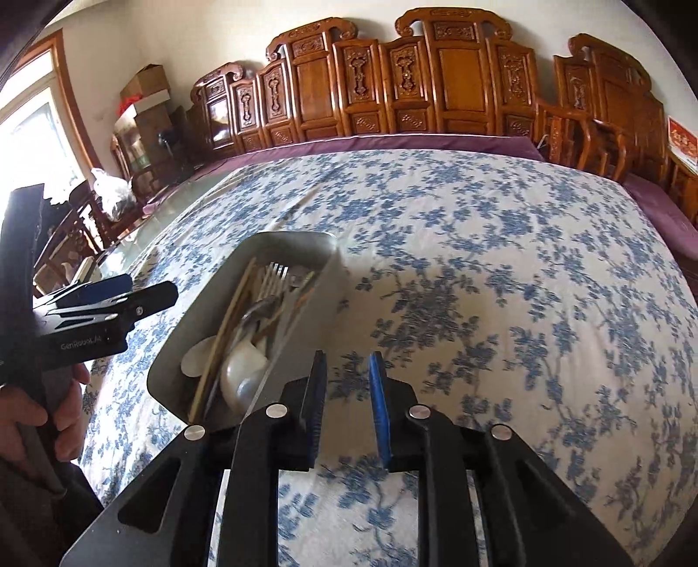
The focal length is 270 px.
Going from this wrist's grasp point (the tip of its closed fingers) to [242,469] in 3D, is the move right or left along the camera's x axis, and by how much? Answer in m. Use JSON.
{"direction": "left", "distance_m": 0.027}

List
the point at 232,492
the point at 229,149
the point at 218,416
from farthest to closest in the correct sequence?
the point at 229,149 > the point at 218,416 > the point at 232,492

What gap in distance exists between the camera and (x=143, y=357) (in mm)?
267

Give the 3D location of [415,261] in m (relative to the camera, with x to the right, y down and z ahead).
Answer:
(0.074, -0.036, 0.285)

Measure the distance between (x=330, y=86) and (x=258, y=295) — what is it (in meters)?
1.240

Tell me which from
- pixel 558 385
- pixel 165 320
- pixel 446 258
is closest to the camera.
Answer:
pixel 558 385

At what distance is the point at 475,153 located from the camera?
1.570ft

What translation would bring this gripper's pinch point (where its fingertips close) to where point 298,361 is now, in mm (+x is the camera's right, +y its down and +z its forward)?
(-38, 14, 67)

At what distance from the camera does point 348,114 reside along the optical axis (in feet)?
3.491

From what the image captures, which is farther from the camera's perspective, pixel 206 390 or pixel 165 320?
pixel 165 320

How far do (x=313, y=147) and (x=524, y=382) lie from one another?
1199 mm

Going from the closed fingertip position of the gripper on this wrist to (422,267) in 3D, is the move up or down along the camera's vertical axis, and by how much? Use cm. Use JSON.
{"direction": "up", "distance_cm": 6.5}

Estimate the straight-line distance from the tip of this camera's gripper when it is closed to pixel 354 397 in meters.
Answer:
0.080

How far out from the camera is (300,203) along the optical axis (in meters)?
0.435

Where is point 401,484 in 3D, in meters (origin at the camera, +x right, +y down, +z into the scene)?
(0.036, 0.127, 0.144)

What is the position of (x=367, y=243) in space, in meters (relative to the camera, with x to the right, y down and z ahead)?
(0.024, -0.062, 0.322)

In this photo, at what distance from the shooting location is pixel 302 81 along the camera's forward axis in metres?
1.029

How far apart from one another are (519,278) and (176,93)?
2.315m

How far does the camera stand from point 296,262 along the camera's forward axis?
29.7 centimetres

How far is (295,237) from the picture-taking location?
276 mm

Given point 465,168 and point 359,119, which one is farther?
point 359,119

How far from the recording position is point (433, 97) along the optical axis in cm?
88.1

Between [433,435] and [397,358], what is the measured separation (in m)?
0.145

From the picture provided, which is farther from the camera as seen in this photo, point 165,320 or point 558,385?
point 165,320

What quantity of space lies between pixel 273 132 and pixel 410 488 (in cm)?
157.4

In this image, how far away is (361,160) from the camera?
1.748 ft

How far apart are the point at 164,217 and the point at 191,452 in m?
0.786
